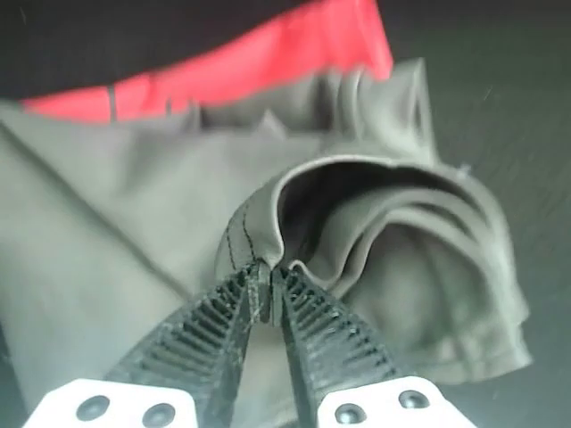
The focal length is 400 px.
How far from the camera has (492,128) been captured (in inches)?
10.81

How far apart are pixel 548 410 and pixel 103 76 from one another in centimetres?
35.0

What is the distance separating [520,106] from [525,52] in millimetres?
40

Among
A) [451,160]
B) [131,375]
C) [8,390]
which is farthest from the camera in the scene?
[451,160]

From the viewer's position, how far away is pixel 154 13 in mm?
236

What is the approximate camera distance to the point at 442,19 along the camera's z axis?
273mm

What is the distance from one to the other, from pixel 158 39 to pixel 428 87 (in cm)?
17.2

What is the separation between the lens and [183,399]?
0.211ft

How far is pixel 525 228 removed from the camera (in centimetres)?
27.4

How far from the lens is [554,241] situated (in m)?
0.277

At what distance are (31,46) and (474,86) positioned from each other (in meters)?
0.272

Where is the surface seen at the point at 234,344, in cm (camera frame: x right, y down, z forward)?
(-1.4, 2.8, 8.6)

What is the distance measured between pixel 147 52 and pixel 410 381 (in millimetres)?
231

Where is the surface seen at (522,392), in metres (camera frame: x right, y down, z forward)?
(0.147, 0.118, 0.265)

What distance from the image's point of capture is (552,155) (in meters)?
0.282

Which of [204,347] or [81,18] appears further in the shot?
[81,18]

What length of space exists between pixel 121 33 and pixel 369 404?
0.794 feet

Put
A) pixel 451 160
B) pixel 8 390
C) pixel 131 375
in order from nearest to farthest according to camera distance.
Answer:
pixel 131 375
pixel 8 390
pixel 451 160

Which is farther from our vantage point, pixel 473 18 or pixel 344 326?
pixel 473 18

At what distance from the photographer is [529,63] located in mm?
284

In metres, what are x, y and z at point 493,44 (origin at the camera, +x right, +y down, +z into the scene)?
(0.135, -0.118, 0.279)

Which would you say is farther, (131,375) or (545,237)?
(545,237)

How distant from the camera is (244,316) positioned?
0.317 feet
